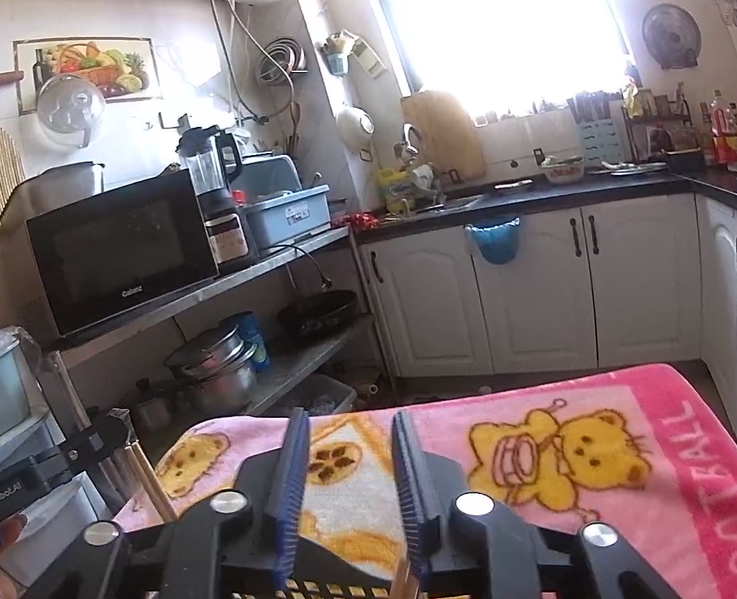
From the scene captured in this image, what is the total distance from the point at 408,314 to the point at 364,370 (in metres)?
0.292

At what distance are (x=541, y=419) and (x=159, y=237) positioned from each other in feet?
2.639

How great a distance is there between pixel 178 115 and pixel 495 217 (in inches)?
48.30

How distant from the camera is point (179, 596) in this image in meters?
0.050

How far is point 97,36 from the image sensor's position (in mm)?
1062

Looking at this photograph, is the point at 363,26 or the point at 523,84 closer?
the point at 523,84

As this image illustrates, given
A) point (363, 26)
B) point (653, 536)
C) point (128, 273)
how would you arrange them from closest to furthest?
point (653, 536)
point (128, 273)
point (363, 26)

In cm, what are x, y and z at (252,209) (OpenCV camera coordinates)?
(-35.8, -28.3, 126.2)

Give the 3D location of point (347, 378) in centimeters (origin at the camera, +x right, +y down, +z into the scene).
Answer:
(-8.1, 30.7, 162.6)

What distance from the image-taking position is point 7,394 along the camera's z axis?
0.571 meters

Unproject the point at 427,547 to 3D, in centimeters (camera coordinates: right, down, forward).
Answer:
(1.1, 4.5, 6.7)

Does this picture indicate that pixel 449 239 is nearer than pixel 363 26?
Yes

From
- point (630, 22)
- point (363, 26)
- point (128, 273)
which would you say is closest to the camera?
point (128, 273)

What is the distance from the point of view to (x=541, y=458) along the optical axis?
0.418 meters

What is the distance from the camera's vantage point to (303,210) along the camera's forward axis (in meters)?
1.468

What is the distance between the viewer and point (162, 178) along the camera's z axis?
2.686 ft

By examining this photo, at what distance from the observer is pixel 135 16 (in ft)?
3.905

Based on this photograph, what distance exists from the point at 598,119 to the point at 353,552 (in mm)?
1870

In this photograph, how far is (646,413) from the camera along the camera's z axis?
1.378 ft

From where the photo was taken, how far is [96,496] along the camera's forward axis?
0.734 metres

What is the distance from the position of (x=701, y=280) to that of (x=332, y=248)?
1390 mm

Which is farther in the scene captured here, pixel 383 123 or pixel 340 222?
pixel 383 123

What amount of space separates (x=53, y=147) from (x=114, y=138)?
237 mm
